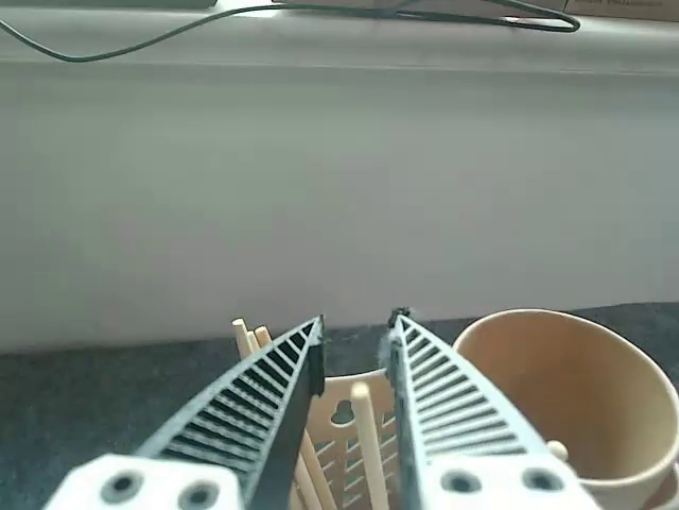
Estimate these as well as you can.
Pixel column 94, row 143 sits 331 mm from the camera.
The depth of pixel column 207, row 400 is 97 mm.
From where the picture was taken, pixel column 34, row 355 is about 416 mm away.
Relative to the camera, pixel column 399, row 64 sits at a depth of 307 mm.
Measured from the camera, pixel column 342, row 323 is 455 mm away.
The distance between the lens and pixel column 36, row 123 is 318 mm.
